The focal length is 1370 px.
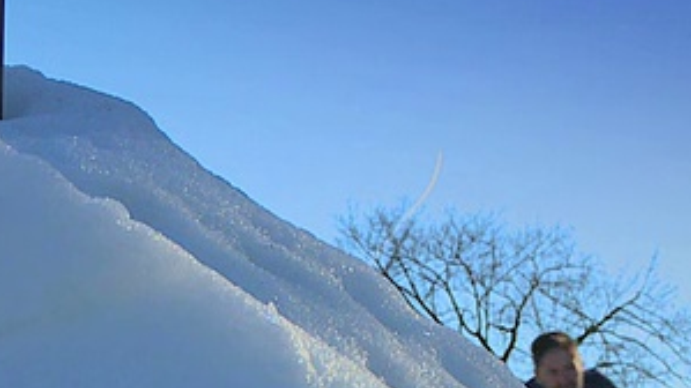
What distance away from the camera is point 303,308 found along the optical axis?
185 cm

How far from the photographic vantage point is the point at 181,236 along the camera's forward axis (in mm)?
1835

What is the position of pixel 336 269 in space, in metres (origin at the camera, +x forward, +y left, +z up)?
(2.13, 0.01, -0.12)

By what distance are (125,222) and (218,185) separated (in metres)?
0.70

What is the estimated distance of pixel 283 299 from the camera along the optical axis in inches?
72.2

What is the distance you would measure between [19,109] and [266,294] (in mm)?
1024

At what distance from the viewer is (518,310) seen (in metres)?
18.4

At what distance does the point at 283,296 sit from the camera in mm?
1842

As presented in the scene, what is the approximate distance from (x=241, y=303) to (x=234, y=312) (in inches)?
1.0

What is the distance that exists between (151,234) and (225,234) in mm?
457

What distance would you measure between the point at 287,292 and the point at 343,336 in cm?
10

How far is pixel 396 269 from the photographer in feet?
60.8

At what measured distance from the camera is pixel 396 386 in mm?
1868

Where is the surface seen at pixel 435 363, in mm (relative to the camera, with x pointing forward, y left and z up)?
(2090, -137, -257)

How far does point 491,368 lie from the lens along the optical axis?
7.49 feet

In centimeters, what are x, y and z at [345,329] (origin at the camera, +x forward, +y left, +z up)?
(191, 0, -19)

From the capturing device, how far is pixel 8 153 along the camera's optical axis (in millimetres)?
1560
